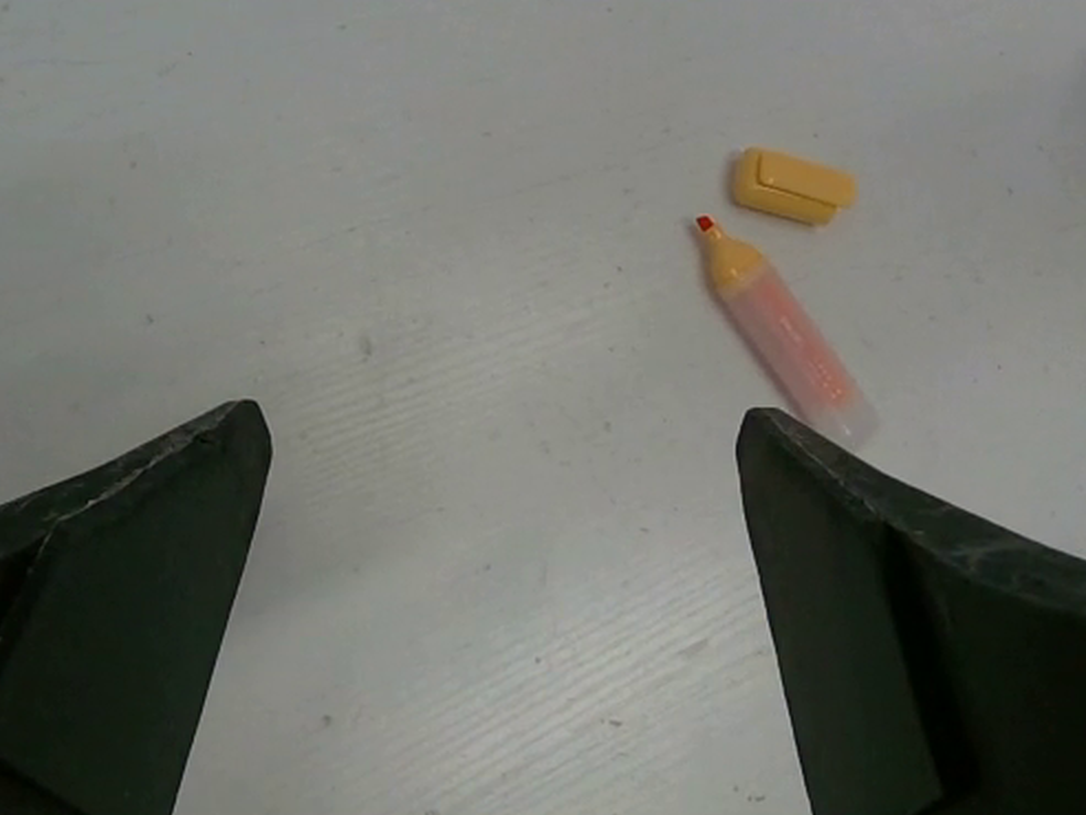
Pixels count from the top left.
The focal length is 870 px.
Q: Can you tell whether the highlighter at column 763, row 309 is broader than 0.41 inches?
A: yes
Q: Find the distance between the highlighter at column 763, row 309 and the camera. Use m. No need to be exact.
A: It's 0.32 meters away.
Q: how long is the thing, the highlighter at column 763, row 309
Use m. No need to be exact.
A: Approximately 0.10 meters.
